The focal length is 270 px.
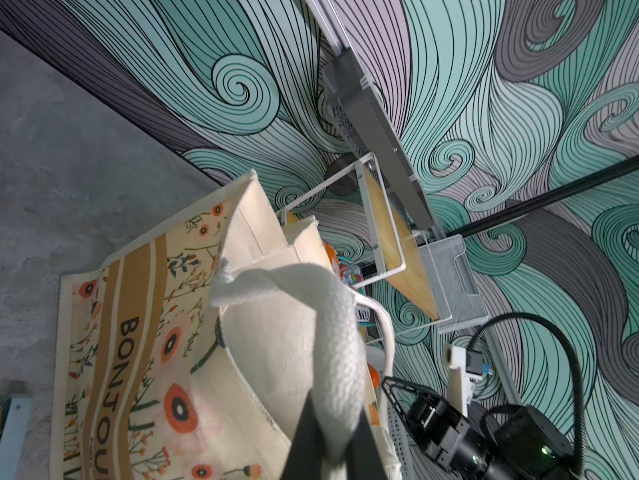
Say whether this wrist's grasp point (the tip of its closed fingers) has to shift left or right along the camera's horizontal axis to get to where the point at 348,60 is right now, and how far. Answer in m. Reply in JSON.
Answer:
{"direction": "right", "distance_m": 0.044}

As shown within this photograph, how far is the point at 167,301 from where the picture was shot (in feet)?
0.796

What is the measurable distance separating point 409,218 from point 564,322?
1.728ft

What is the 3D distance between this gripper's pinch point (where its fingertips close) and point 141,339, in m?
0.225

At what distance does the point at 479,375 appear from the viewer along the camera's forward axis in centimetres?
37.0

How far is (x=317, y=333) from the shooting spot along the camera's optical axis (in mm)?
82

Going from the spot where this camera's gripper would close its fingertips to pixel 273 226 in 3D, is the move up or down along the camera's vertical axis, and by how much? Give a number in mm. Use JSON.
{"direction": "up", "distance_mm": 64}

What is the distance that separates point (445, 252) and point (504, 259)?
7.49 inches

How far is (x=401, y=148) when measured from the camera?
2.033ft

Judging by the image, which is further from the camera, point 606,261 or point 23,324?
point 606,261

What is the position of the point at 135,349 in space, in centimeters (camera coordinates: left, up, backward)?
(16.4, -9.2, -24.4)

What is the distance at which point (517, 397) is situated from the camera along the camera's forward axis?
27.04 inches

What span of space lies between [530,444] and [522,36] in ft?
2.012

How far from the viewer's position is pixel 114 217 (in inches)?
16.93

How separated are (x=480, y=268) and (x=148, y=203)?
938 millimetres

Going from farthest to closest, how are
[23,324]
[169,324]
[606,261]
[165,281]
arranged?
[606,261] > [23,324] > [165,281] > [169,324]

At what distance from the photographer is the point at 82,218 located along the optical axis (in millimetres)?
394

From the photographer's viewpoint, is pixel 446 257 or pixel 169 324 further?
pixel 446 257

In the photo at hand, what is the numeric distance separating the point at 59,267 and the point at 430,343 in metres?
0.923

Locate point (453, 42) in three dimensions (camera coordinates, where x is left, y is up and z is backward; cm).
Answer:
(-24.3, 33.3, -48.2)

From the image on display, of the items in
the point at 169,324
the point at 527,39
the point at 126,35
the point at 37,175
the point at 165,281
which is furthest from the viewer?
the point at 527,39

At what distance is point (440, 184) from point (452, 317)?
1.234 feet

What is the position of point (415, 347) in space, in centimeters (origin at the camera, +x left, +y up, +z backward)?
(-33.2, -34.3, -89.9)

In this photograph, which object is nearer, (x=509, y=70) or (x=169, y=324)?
(x=169, y=324)

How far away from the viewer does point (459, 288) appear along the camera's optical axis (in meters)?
0.808

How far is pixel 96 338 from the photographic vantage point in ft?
0.984

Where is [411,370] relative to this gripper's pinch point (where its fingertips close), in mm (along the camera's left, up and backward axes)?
(-308, -356, -787)
